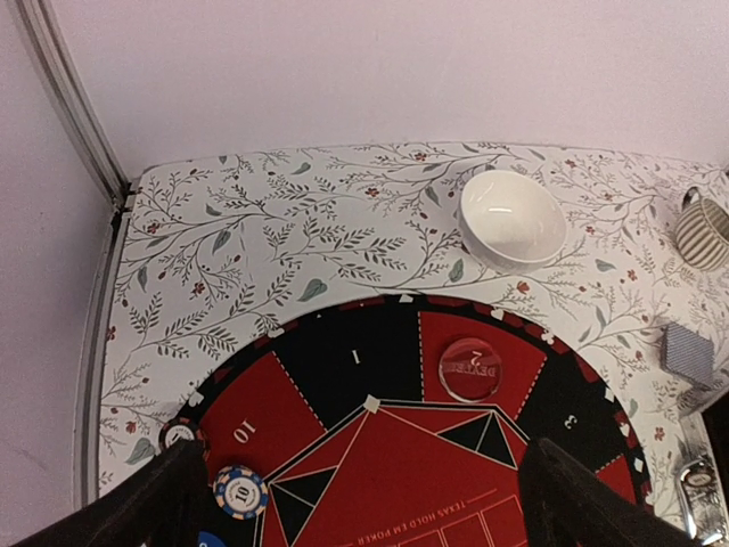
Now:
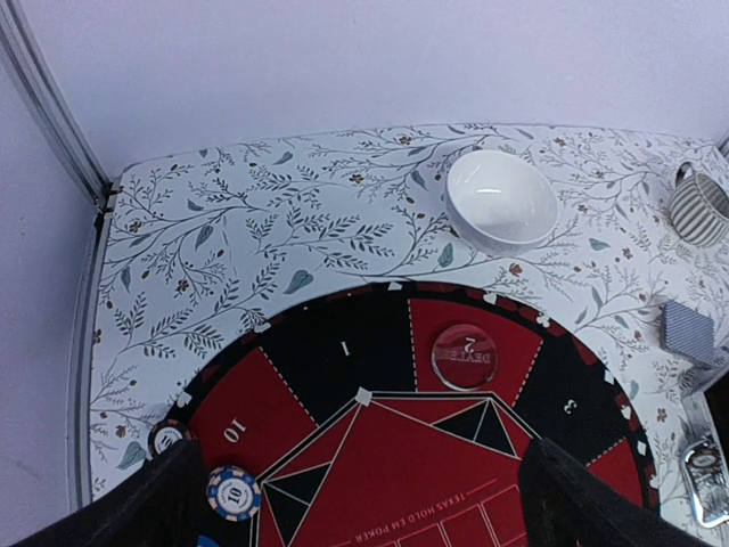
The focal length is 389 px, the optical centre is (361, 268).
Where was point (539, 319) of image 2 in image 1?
[544, 336]
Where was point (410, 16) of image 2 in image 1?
[431, 36]
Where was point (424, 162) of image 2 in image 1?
[438, 179]
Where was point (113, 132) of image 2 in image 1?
[135, 134]
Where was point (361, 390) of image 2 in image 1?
[370, 397]
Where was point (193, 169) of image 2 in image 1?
[212, 174]
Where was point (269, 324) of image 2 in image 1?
[283, 329]
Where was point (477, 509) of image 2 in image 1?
[477, 518]
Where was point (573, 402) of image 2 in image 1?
[573, 418]
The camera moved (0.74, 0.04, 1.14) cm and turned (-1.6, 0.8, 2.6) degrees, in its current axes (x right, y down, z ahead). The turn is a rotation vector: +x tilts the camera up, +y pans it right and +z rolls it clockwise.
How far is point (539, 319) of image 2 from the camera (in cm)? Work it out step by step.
Same point in image 1: (544, 336)
Lens distortion: too large to triangulate
Estimated depth ~ 35.2 cm
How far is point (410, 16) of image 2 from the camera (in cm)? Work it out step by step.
Same point in image 1: (431, 36)
Lens distortion: too large to triangulate
Estimated depth ~ 34.6 cm
